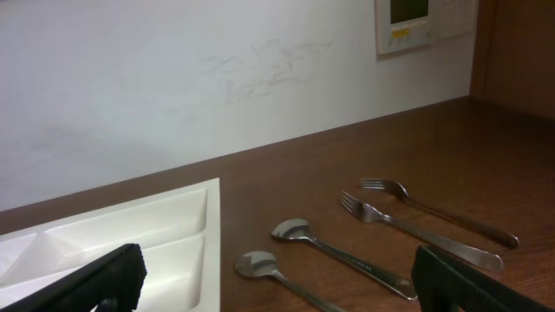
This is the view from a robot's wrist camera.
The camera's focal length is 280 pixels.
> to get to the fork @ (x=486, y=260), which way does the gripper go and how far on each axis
Right by 20.9 cm, down by 13.8 cm, forward by 13.7 cm
